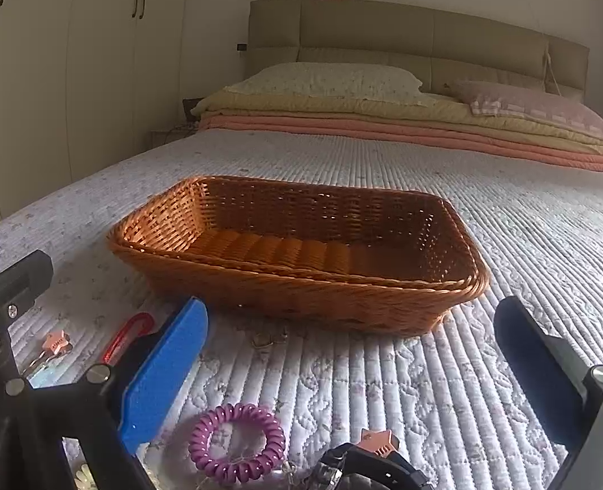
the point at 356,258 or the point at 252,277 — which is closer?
the point at 252,277

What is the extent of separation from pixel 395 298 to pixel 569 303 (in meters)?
0.216

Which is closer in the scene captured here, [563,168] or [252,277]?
[252,277]

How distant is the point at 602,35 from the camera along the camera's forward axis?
3.896 ft

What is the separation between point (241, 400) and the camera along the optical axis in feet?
0.642

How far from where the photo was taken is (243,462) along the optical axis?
0.150 m

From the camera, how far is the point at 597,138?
0.927m

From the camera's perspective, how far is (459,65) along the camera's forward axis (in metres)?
1.390

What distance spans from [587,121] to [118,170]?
1.548 metres

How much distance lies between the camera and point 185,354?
98 millimetres

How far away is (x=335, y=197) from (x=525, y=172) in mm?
742

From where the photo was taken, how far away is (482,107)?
0.994 m

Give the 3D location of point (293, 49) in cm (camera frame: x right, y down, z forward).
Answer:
(-6.8, -95.5, 153.0)

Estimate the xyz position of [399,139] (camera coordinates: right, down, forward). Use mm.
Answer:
(314, -340, 1063)

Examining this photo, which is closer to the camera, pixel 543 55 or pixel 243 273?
pixel 243 273

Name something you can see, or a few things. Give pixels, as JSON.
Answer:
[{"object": "red cord", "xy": [126, 336]}]

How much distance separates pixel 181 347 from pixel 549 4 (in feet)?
7.348

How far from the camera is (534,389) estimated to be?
71 millimetres
